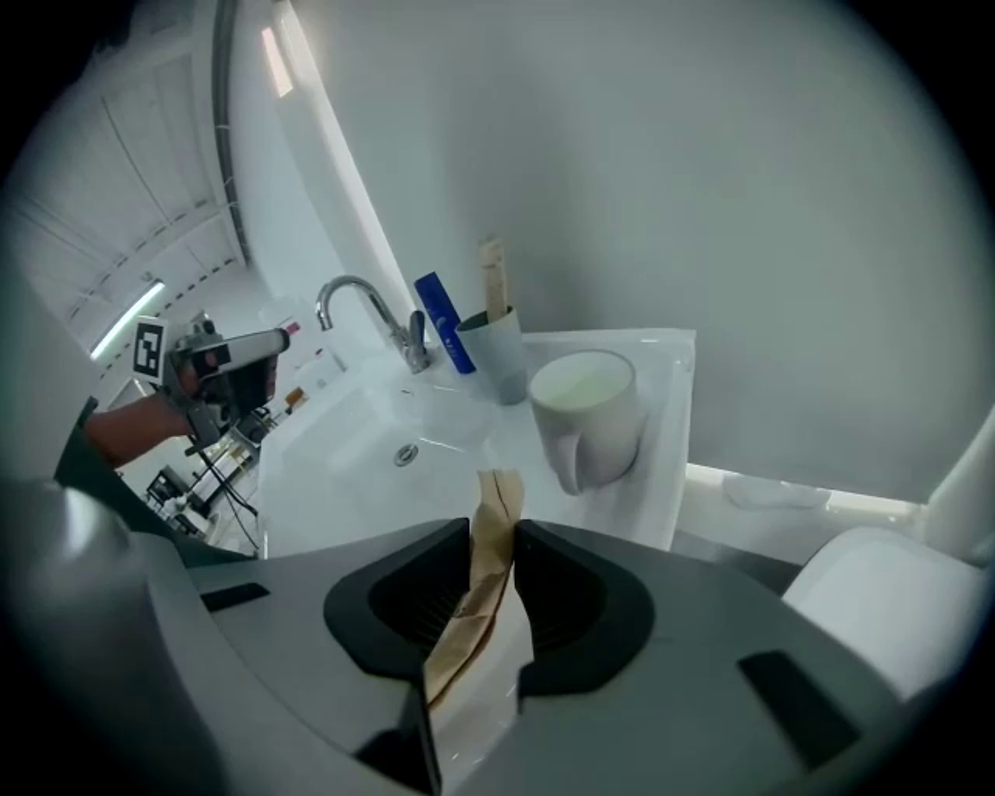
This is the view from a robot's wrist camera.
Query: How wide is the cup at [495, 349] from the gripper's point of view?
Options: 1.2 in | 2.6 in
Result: 2.6 in
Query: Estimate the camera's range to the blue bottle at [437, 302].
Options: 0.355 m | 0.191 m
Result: 0.355 m
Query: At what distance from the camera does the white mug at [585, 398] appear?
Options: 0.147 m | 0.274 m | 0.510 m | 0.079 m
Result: 0.147 m
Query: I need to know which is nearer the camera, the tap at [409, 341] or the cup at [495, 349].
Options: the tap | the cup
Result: the cup
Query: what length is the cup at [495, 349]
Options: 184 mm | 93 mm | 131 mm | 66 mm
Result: 131 mm
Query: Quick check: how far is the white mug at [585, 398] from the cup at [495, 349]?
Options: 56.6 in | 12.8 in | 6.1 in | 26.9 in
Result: 6.1 in
